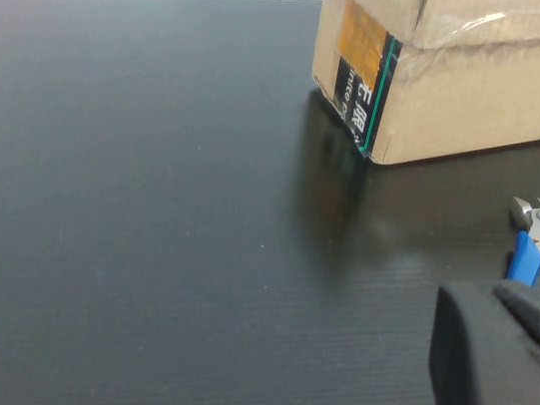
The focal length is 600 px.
| the spot at column 279, row 94 range from camera | 0.45 meters. |
| the spot at column 56, row 370–the spot at column 327, row 340 distance | 0.12 meters. |
| spatial distance the spot at column 279, row 94 to the spot at column 153, row 393 | 0.26 meters. |
